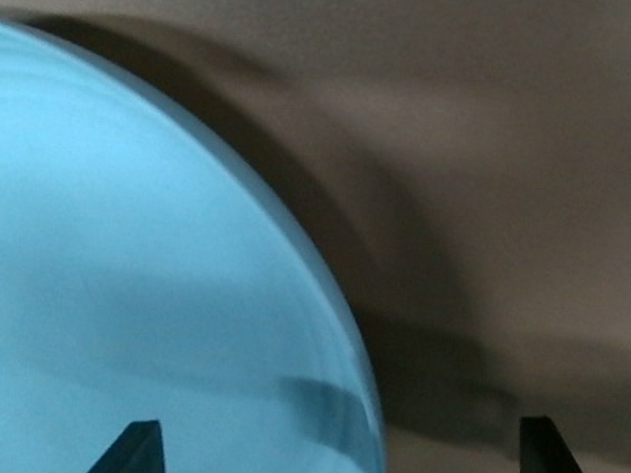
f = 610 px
the blue plate @ [83, 298] lateral offset from jaws: 3.0 inches to the left
the blue plate @ [83, 298] up/down offset (gripper frame): 1.2 inches up
camera range to the blue plate @ [83, 298]: 7.0 inches
